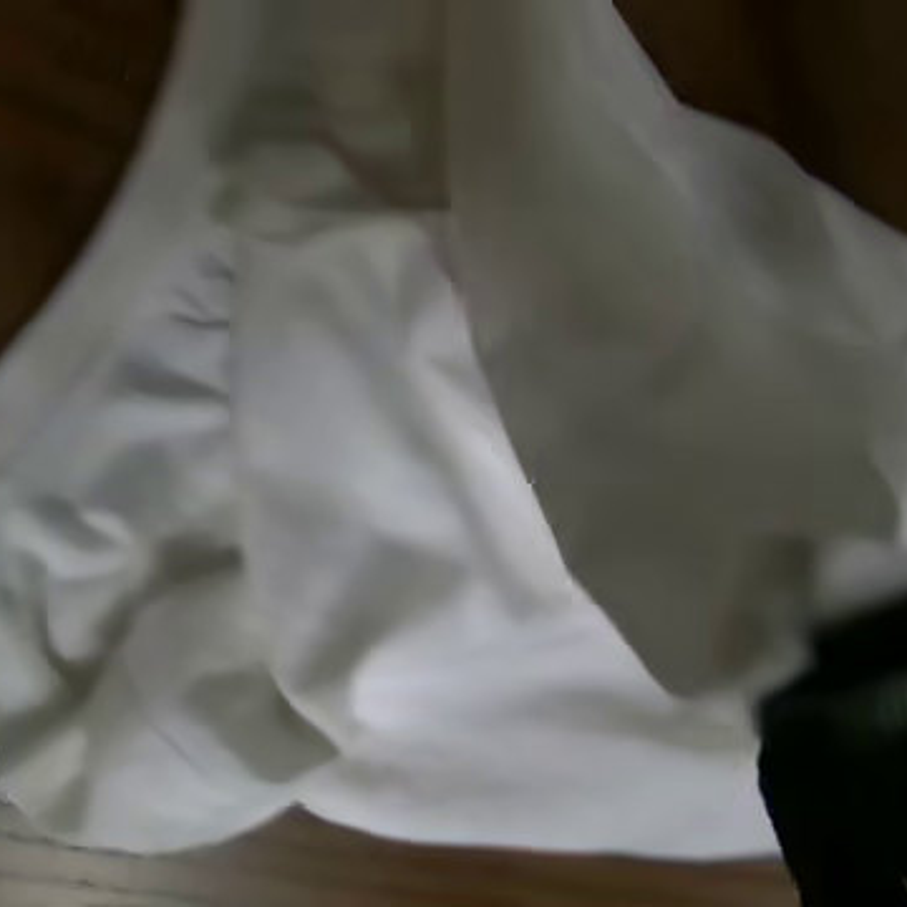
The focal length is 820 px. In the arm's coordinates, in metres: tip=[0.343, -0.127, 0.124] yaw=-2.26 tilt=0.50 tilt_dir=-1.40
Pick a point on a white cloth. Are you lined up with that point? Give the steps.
White cloth: pixel (250, 613)
Spot straight below the gripper: (211, 546)
Error right in the picture ≈ 0.007 m
Error up in the picture ≈ -0.015 m
Picture right, in the arm's axes = (cos(yaw), sin(yaw)) = (cos(-2.26), sin(-2.26)) = (-0.636, -0.772)
Picture up, in the arm's axes = (-sin(yaw), cos(yaw)) = (0.772, -0.636)
Move = error right × picture right + error up × picture up = 0.007 × (-0.636, -0.772) + (-0.015) × (0.772, -0.636) = (-0.016, 0.004) m
Goal = tip + move = (0.343, -0.127) + (-0.016, 0.004) = (0.327, -0.123) m
Length of the move = √((-0.016)² + 0.004²) = 0.016 m
Lined up (within 0.02 m)? 0.016 < 0.02, so yes
